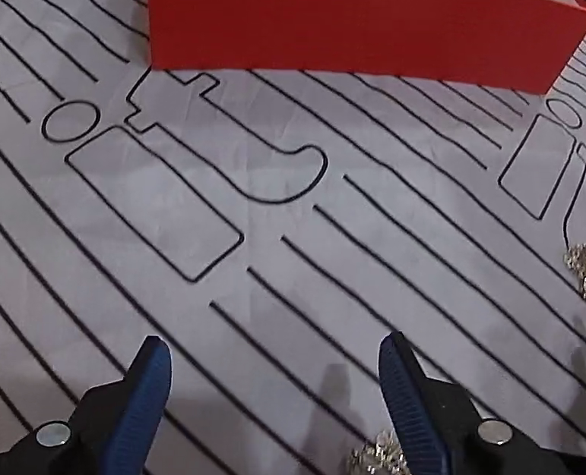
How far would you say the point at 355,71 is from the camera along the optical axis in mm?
218

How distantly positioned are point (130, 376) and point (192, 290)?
6.1cm

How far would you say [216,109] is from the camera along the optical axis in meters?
0.194

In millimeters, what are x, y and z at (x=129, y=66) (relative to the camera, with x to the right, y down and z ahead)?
(-76, -80, 200)

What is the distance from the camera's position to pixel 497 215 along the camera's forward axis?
19.3 cm

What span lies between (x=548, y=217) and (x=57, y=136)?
0.223 m

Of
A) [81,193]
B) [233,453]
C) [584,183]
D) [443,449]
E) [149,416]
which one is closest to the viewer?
[443,449]

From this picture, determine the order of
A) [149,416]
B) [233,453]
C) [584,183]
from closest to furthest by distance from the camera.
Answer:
[149,416], [233,453], [584,183]

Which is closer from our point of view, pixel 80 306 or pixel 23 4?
pixel 80 306

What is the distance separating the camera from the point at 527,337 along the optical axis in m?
0.168

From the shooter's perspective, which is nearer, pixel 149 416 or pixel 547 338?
pixel 149 416

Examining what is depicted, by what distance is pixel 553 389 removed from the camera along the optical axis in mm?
159

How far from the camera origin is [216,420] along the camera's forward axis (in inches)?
5.40

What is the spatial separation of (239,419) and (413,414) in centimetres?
6.5

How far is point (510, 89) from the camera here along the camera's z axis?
23.8 centimetres

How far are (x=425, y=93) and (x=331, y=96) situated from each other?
51mm

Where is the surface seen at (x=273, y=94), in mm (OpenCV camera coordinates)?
(-8, -64, 203)

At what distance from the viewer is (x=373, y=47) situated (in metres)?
0.204

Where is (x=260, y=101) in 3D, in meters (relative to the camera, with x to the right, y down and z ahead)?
(-0.014, -0.060, 0.200)

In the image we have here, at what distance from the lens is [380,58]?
212mm

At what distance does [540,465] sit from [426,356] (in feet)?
0.302

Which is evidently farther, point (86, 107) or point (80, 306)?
point (86, 107)

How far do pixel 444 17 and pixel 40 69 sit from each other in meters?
0.191
